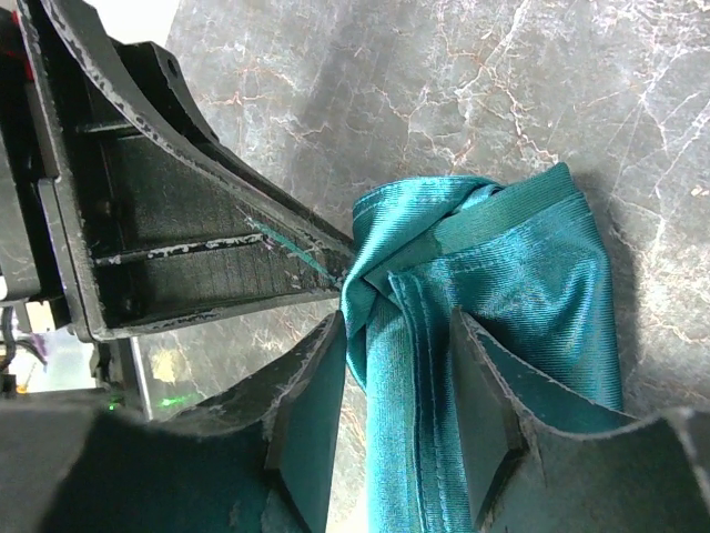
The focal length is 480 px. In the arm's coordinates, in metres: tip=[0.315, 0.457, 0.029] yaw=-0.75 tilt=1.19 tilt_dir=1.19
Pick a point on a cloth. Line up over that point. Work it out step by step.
Cloth: pixel (479, 244)
Spot straight below the gripper: (404, 322)
Error right in the image: about 0.028 m
Error up in the image: about 0.022 m
Image right, in the arm's axes = (cos(yaw), sin(yaw)) = (cos(-0.75), sin(-0.75)) = (0.732, -0.682)
Image up, in the arm's axes = (-sin(yaw), cos(yaw)) = (0.682, 0.732)
Move = error right * image right + error up * image up = 0.028 * (0.732, -0.682) + 0.022 * (0.682, 0.732) = (0.036, -0.003) m
Goal = tip + move = (0.315, 0.457) + (0.036, -0.003) = (0.351, 0.454) m
Length of the move = sqrt(0.036^2 + (-0.003)^2) = 0.036 m
Lined up before the move (within 0.02 m)? 0.036 >= 0.02, so no
